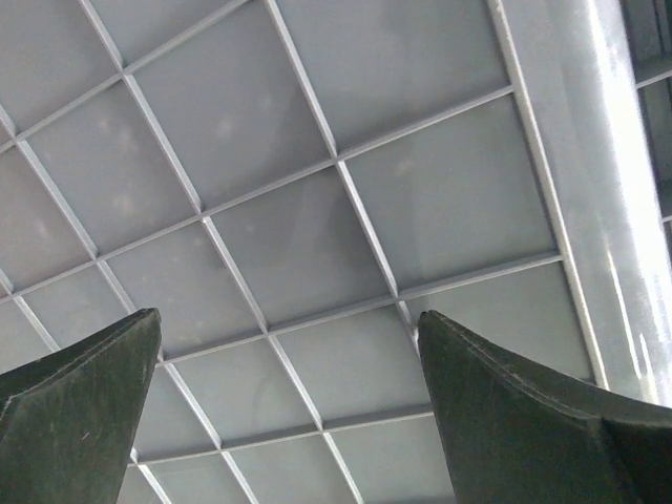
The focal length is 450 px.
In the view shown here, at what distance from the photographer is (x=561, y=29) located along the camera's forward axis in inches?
5.51

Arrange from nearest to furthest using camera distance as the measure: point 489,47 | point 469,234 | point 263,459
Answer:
point 489,47
point 469,234
point 263,459

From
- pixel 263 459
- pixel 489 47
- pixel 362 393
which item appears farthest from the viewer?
pixel 263 459

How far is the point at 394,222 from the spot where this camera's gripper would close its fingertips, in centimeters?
5.4

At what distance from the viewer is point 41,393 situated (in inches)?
2.92

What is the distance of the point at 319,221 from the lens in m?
0.177

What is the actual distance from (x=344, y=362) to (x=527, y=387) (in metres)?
0.118

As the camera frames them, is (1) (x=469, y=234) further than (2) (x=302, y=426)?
No

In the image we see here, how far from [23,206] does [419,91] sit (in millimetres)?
188

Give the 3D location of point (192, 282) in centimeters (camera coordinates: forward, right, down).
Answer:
(19.9, -6.5, 1.4)

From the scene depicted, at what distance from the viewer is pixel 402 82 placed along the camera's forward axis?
15.6 centimetres

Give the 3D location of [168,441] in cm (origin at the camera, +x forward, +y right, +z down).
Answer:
(23.5, -9.1, 10.3)

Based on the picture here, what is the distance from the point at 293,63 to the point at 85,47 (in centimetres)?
8.8

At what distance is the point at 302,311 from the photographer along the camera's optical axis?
0.633 feet

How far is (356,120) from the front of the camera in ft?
0.531

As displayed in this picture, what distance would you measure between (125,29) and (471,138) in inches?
5.34

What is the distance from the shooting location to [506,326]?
0.590 feet

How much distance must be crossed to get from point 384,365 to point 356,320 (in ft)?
0.078

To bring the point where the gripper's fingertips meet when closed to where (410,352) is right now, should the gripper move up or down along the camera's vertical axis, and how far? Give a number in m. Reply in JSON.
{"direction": "down", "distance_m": 0.021}

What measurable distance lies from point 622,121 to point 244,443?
0.686 feet

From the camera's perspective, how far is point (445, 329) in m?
0.126

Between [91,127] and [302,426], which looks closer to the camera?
[91,127]

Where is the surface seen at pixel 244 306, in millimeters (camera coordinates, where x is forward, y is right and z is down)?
(197, -41, 24)

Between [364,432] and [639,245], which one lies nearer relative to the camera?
[639,245]

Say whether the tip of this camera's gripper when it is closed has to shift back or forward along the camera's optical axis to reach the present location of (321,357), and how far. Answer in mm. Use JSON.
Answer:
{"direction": "forward", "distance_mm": 51}

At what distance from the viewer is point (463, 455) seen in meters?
0.112

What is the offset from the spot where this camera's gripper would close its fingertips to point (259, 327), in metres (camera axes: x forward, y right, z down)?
(0.051, -0.019, 0.013)
